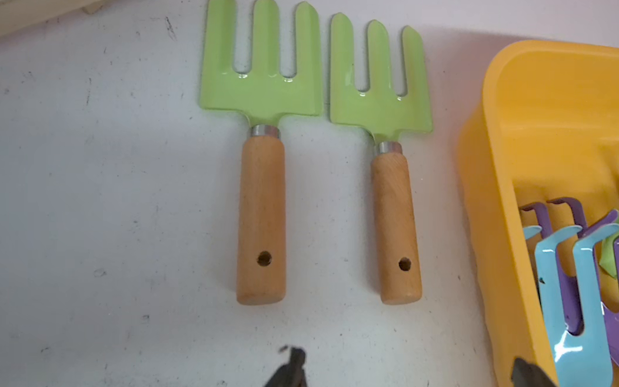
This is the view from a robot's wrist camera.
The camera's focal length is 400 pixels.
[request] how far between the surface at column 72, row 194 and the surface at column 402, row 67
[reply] I'd say 8 inches.
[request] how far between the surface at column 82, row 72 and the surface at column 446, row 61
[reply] I'd say 9 inches.
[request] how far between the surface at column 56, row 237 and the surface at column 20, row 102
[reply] I'd say 3 inches.
